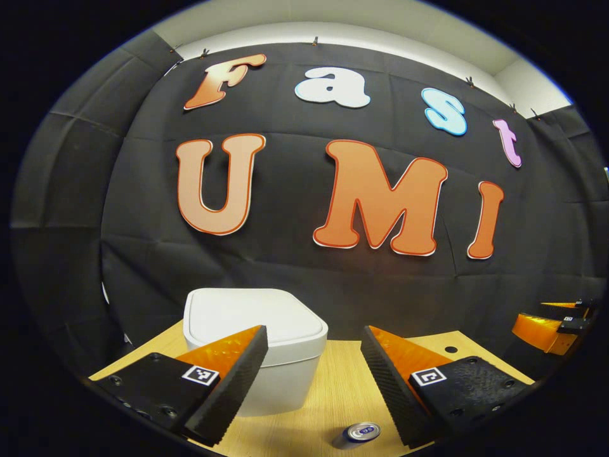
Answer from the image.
Prompt: Check: the spot at (x=386, y=234) nearer than 200 mm to camera? (yes/no)
Response: no

Prompt: Estimate the camera's range to the spot at (x=412, y=263). [millimeters]
Response: about 527 mm

Prompt: distance the spot at (x=291, y=133) and the spot at (x=425, y=265)
[millimeters]
Response: about 594 mm

Prompt: What distance separates the spot at (x=325, y=251) from the spot at (x=332, y=147)? [millimeters]
Response: about 324 mm

Prompt: distance from camera to the spot at (x=332, y=147)? [millimeters]
Response: about 517 mm

Prompt: So how far is the spot at (x=386, y=234) from the spot at (x=412, y=263)? [millimeters]
Response: about 135 mm

